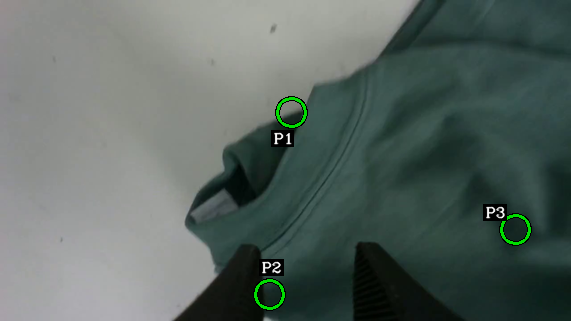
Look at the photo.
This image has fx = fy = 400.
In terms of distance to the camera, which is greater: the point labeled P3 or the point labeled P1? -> the point labeled P1
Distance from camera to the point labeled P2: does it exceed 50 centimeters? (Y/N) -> N
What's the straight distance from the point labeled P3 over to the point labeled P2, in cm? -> about 13.2 centimeters
